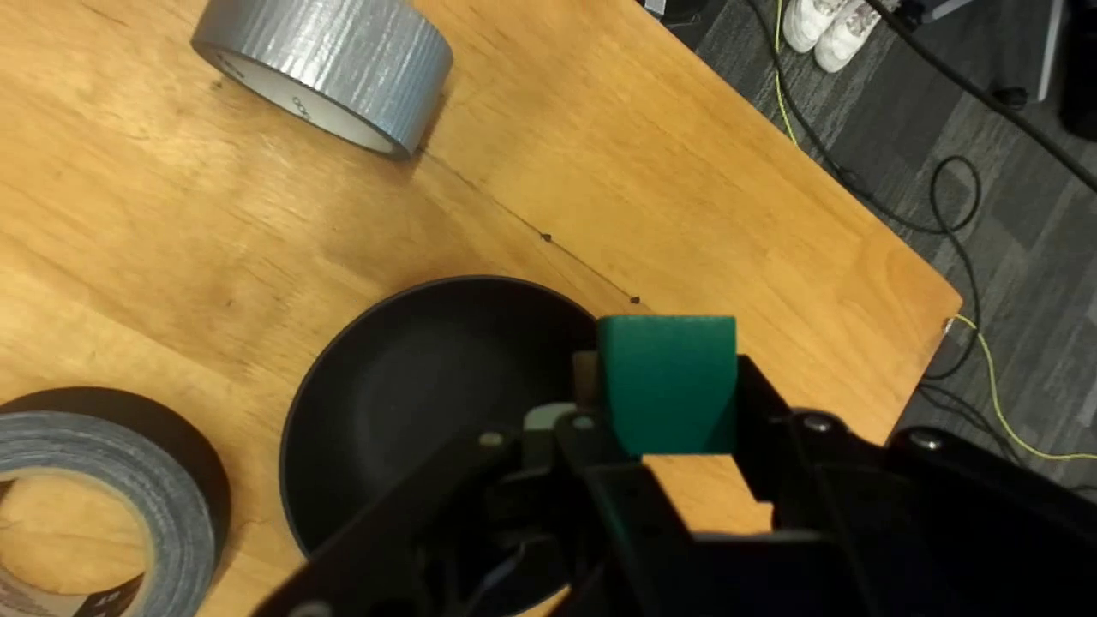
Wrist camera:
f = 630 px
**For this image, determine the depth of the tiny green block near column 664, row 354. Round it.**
I'd estimate 15 cm.

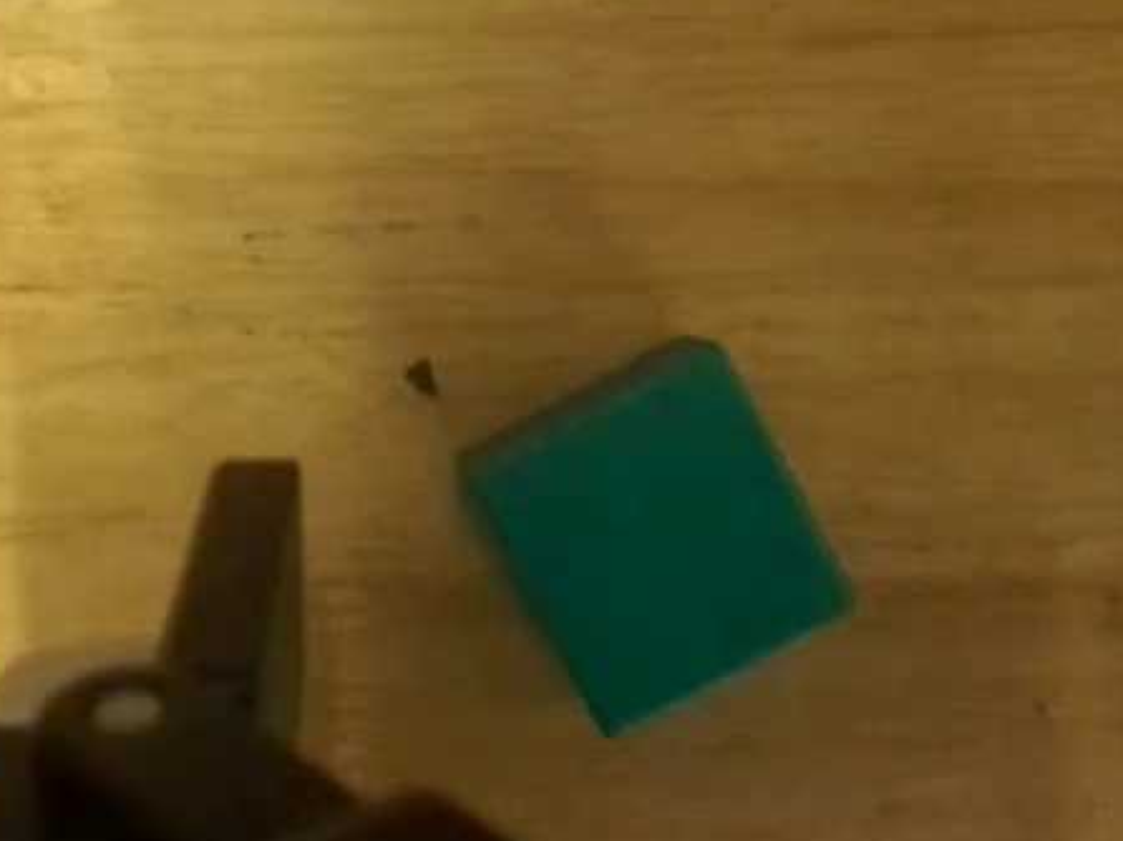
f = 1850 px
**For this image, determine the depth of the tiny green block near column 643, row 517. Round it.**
I'd estimate 20 cm.

